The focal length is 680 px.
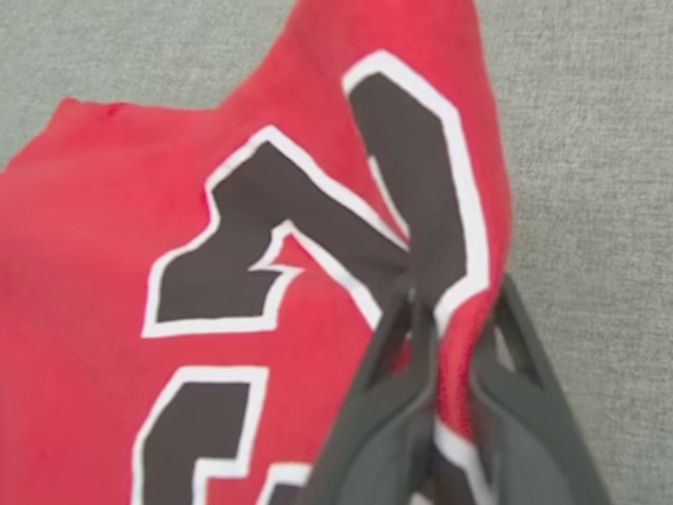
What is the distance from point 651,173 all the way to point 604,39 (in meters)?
0.052

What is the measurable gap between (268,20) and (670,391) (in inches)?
7.58

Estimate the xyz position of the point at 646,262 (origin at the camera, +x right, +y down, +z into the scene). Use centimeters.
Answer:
(7.8, 0.3, 16.2)

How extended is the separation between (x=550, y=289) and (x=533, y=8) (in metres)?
0.101

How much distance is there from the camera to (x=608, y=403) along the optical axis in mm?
152

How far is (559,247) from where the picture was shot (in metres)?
0.173

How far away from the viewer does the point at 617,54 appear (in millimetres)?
194

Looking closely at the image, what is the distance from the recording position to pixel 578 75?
0.642ft

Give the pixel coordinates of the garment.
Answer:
(99,291)

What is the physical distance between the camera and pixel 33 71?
0.985 ft

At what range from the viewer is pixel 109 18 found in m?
0.299

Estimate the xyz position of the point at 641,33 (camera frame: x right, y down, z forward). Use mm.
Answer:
(93, -66, 195)

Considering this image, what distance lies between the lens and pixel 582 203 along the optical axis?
0.176m

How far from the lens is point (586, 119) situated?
188mm
